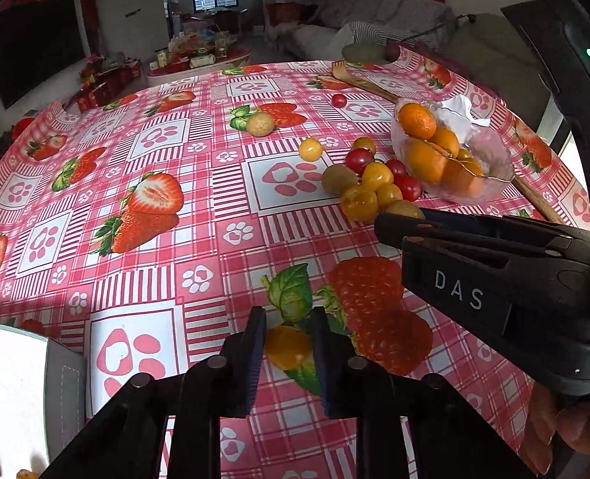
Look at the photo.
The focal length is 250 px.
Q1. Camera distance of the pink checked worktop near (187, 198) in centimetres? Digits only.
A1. 18.3

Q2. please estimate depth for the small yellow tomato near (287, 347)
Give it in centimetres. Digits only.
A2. 10.4

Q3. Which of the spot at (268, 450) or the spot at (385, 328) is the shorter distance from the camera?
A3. spot at (268, 450)

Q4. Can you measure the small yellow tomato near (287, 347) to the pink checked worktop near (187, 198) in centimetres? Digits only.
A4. 13.8

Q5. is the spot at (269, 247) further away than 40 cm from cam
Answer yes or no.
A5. No

